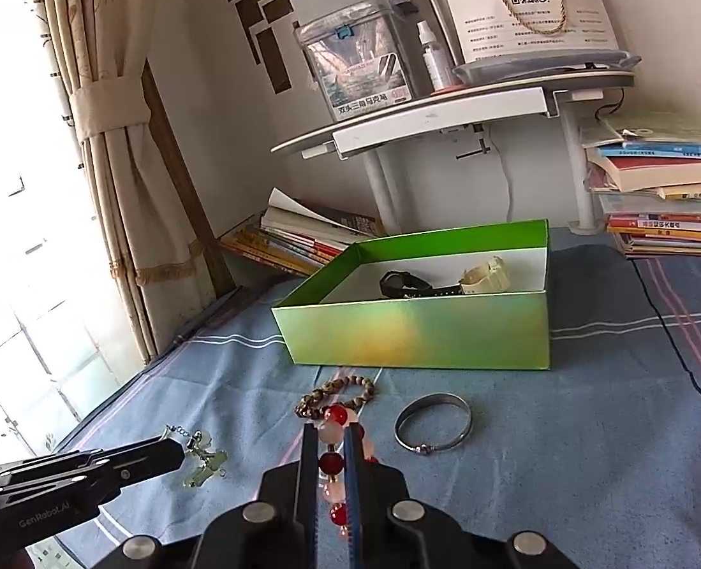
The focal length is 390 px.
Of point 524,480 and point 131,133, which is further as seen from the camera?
point 131,133

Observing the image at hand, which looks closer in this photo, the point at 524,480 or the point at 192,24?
the point at 524,480

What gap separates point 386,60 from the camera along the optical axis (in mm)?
501

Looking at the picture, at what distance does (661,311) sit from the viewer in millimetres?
303

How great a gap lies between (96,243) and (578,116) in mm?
847

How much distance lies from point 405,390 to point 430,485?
11.4cm

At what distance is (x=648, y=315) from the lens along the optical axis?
1.013 feet

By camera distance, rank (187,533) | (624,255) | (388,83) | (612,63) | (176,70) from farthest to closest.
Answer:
(176,70) → (388,83) → (624,255) → (612,63) → (187,533)

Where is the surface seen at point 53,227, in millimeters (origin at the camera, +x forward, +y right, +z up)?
(547, -522, 122)

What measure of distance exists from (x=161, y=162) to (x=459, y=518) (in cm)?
64.2

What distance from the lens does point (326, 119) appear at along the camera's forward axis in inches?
28.52

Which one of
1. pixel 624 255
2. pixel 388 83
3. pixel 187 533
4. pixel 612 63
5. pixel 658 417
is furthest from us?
pixel 388 83

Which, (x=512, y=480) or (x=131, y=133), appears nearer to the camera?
(x=512, y=480)

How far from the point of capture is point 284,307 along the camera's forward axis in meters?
0.426

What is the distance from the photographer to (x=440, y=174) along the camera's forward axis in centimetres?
69.3

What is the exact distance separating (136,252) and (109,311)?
16.7 cm

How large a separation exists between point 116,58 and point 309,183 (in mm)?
461

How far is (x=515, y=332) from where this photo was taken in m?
0.294

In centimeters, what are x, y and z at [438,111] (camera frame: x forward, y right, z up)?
(38.5, 9.4, 18.7)

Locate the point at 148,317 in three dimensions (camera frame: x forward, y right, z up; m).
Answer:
(0.572, -0.325, -0.046)

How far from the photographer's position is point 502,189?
2.162ft

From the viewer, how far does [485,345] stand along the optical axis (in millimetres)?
311

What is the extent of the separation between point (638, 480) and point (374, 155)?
0.607 m
